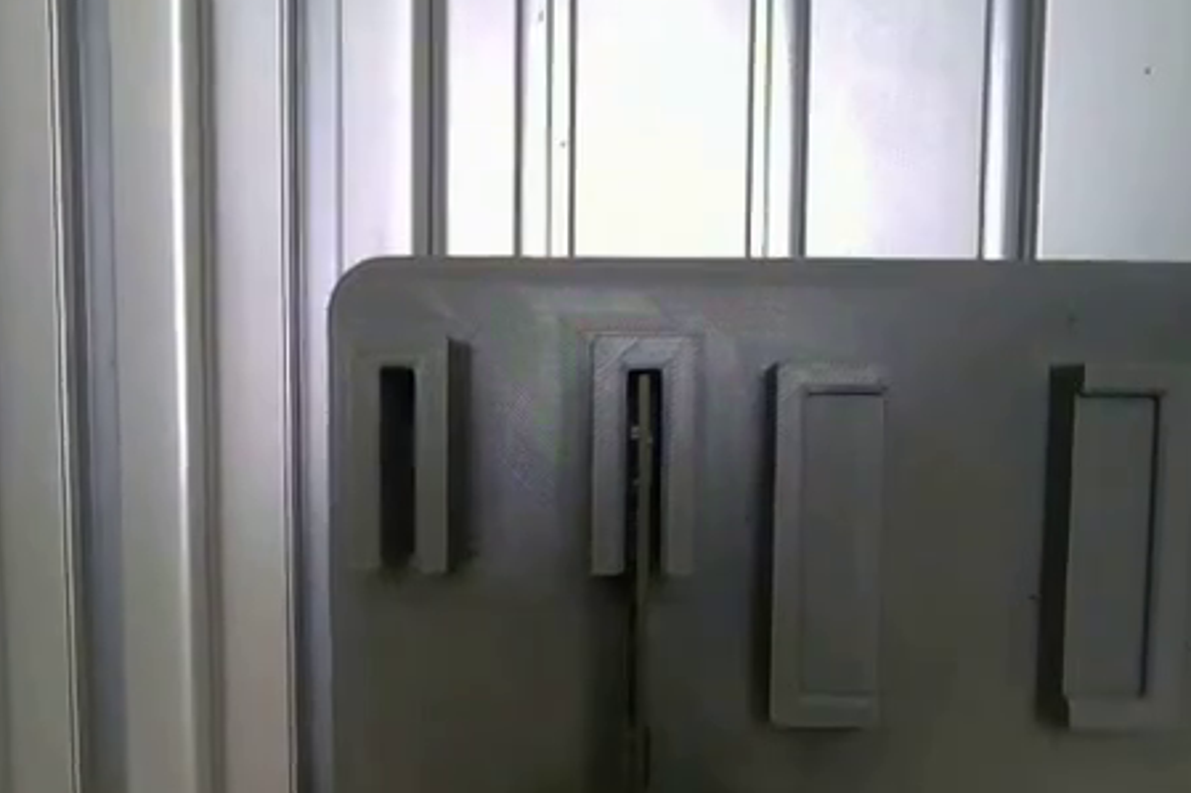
Q: Next: overall length of the grey holder block at <826, 497>. Measure in cm. Round it. Number only.
A: 6
Q: Does the grey holder block at <826, 497> have a width larger than 3.2 cm? True or false?
A: False.
